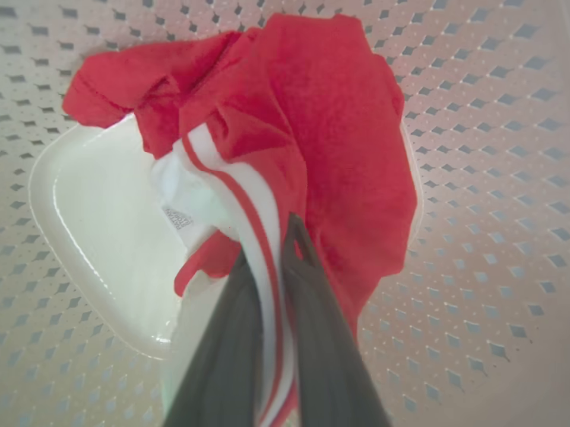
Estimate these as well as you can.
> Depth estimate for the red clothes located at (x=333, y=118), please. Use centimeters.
around 15.9 cm
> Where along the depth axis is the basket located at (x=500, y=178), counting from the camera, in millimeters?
around 159 mm
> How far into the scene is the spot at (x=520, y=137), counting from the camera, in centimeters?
around 13.8 cm
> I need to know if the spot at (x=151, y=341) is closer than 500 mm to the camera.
yep
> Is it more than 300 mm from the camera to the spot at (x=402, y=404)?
nope
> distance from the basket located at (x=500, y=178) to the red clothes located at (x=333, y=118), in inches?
around 3.8 in
